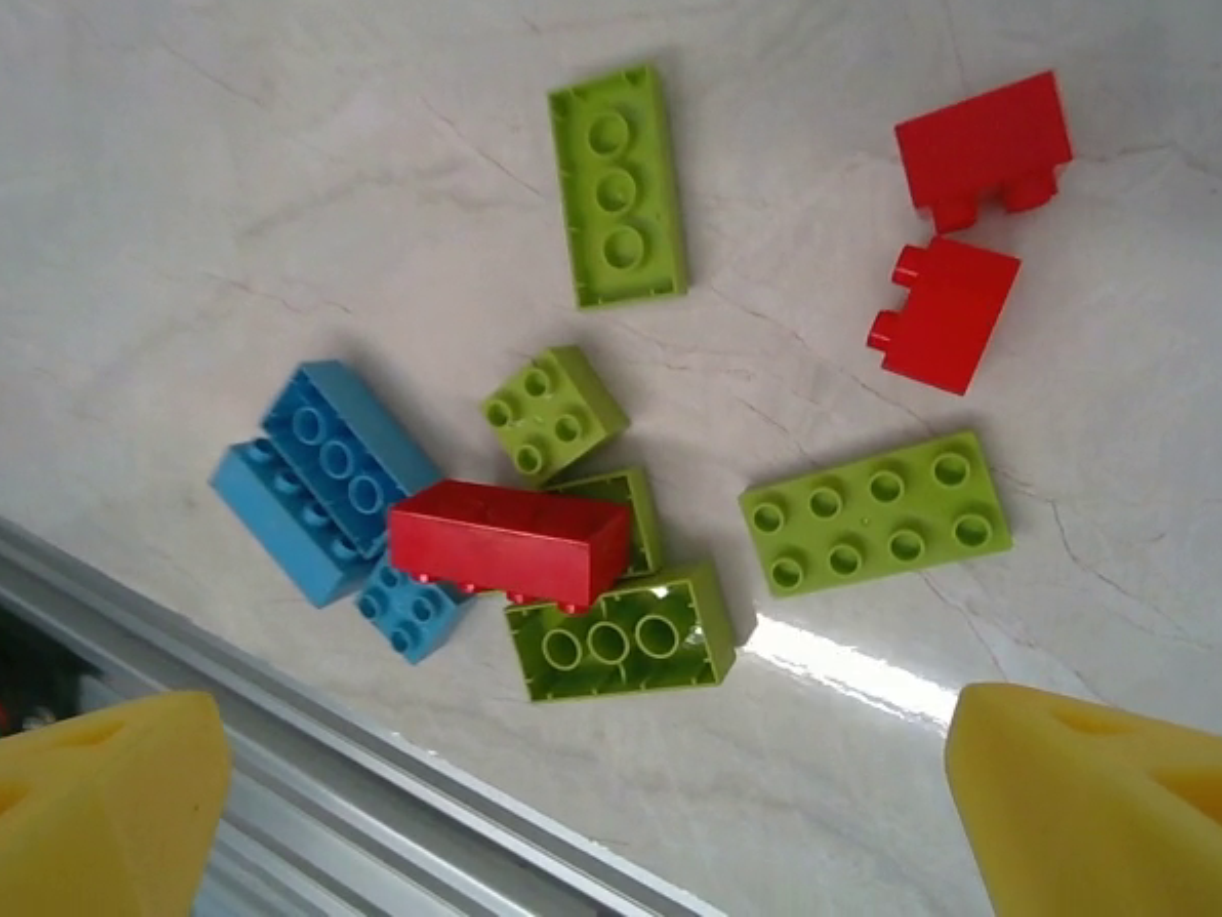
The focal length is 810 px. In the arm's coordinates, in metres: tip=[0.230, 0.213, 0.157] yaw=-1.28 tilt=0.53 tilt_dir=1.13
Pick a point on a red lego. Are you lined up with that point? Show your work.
Red lego: at (997, 142)
Where the gripper would land: (786, 497)
Gap right in the image ~ 0.047 m
Gap up in the image ~ 0.085 m
Image right, in the arm's axes = (cos(yaw), sin(yaw)) = (cos(-1.28), sin(-1.28)) = (0.287, -0.958)
Image up, in the arm's axes = (-sin(yaw), cos(yaw)) = (0.958, 0.287)
Move = gap right * image right + gap up * image up = 0.047 * (0.287, -0.958) + 0.085 * (0.958, 0.287) = (0.095, -0.021) m
Goal = tip + move = (0.230, 0.213) + (0.095, -0.021) = (0.325, 0.192) m
Distance to move = sqrt(0.095**2 + (-0.021)**2) = 0.097 m
Lined up (within 0.02 m)? 0.097 >= 0.02, so no
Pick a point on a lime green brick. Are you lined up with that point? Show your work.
Lime green brick: at (915, 507)
Where the gripper would land: (786, 497)
Gap right in the image ~ 0.033 m
Gap up in the image ~ -0.001 m
Image right, in the arm's axes = (cos(yaw), sin(yaw)) = (cos(-1.28), sin(-1.28)) = (0.287, -0.958)
Image up, in the arm's axes = (-sin(yaw), cos(yaw)) = (0.958, 0.287)
Move = gap right * image right + gap up * image up = 0.033 * (0.287, -0.958) + (-0.001) * (0.958, 0.287) = (0.009, -0.032) m
Goal = tip + move = (0.230, 0.213) + (0.009, -0.032) = (0.239, 0.181) m
Distance to move = sqrt(0.009**2 + (-0.032)**2) = 0.033 m
Lined up (within 0.02 m)? 0.033 >= 0.02, so no
